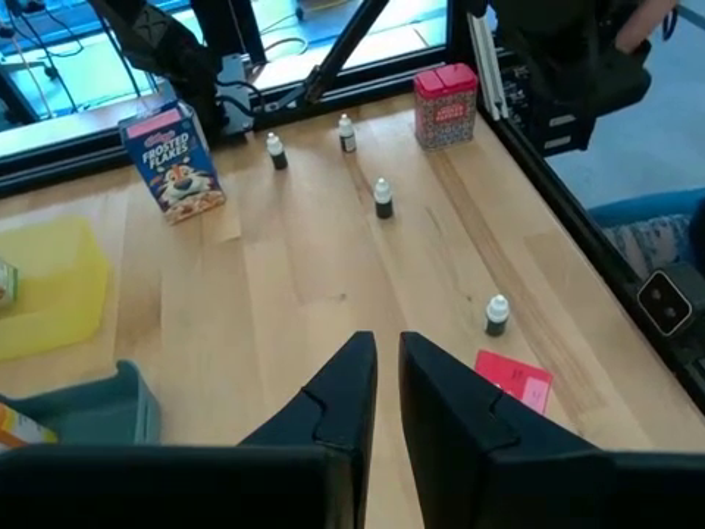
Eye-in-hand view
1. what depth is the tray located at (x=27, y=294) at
From the lens, the tray located at (x=27, y=294) is about 52.1 centimetres away.
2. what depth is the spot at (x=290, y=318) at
From the lens, the spot at (x=290, y=318) is about 46.2 centimetres away.
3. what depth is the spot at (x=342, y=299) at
From the lens, the spot at (x=342, y=299) is about 46.8 centimetres away.
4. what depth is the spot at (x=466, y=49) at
From the lens, the spot at (x=466, y=49) is about 63.6 centimetres away.
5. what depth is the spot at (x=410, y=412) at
From the lens, the spot at (x=410, y=412) is about 9.1 centimetres away.
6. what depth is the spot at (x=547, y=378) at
From the lens, the spot at (x=547, y=378) is about 27.1 centimetres away.
